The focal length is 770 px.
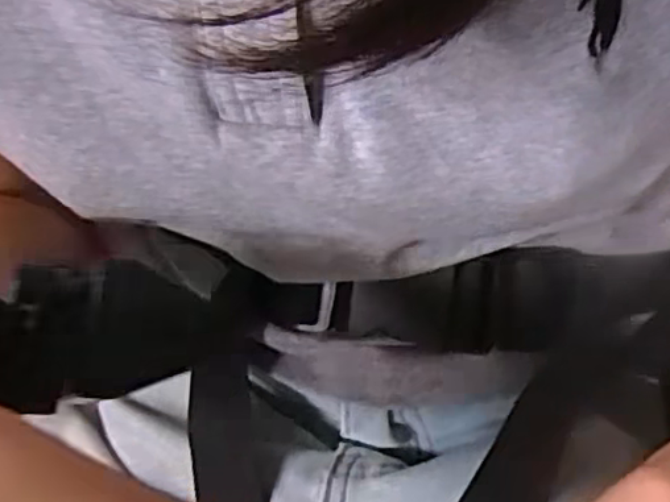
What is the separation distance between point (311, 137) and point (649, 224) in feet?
0.471

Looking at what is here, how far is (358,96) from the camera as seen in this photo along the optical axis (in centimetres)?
20.8

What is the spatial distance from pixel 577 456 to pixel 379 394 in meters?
0.077

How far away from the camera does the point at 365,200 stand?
0.219 meters

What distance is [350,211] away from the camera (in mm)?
222

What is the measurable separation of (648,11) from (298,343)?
6.91 inches

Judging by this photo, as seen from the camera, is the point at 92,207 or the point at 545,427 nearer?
the point at 92,207

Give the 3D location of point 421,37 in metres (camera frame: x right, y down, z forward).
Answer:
(0.018, -0.045, 0.154)

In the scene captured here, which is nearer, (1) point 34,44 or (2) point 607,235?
(1) point 34,44

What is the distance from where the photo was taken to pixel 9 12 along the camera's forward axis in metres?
0.213

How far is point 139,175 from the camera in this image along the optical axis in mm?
242

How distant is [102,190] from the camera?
244 millimetres

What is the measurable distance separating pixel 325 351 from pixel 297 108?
4.56 inches

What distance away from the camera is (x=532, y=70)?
184mm

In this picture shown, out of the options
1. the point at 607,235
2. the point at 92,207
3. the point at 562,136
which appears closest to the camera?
the point at 562,136

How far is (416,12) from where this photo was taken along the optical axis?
6.03 inches

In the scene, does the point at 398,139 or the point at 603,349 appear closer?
the point at 398,139

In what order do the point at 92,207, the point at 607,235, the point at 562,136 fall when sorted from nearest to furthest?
the point at 562,136
the point at 92,207
the point at 607,235

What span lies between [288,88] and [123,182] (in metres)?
0.067

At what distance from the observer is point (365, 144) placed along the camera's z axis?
21.3 cm

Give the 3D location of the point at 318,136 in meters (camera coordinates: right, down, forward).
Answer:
(-0.004, -0.033, 0.216)

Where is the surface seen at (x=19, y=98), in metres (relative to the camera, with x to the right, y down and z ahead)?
(-0.090, -0.045, 0.227)
